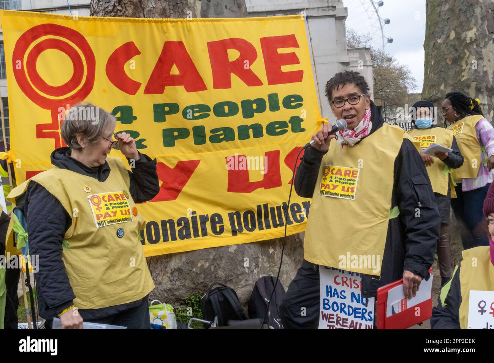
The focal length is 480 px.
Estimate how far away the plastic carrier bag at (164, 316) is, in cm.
406.2
